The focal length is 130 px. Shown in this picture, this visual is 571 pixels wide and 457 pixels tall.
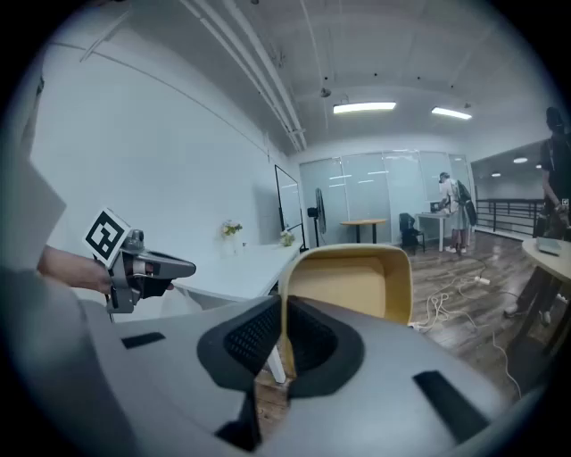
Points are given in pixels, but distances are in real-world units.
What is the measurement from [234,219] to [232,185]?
35.7cm

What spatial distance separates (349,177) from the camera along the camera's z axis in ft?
10.29

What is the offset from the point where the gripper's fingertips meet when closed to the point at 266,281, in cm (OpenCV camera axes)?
(-9.0, 17.1, 46.7)

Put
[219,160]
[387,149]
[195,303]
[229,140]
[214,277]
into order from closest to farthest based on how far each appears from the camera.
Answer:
[214,277] → [195,303] → [219,160] → [229,140] → [387,149]

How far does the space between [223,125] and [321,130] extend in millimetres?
3006

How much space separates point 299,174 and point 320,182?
0.62 meters

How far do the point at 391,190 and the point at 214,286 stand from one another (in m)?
4.00

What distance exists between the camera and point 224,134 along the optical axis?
1.17m

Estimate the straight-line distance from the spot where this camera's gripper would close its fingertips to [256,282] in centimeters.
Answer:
51.1

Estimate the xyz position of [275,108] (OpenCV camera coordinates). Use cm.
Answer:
(-20.4, -194.9, 169.4)

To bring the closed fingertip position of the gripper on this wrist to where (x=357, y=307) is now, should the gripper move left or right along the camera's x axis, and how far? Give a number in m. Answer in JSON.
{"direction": "right", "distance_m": 0.093}

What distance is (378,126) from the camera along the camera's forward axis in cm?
267.6

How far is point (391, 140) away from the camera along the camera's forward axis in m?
2.66

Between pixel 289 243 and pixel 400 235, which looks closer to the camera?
pixel 289 243

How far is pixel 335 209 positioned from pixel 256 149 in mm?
2389

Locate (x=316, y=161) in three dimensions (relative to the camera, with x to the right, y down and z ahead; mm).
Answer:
(749, -1865, 3302)

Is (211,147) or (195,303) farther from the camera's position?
(211,147)

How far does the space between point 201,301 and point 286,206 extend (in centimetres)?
156.2

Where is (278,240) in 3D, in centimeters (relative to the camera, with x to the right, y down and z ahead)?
(-15.9, 16.2, 230.1)

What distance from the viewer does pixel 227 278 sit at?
628mm

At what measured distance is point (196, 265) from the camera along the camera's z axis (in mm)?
849

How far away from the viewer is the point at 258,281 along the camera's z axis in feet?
1.89

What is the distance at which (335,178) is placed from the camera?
10.643 feet

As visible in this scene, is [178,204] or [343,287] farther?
[178,204]

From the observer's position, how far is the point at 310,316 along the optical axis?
0.251 ft

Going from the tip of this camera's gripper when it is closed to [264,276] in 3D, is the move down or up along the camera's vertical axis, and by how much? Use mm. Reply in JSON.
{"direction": "down", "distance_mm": 167}

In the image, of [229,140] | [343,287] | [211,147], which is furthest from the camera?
[229,140]
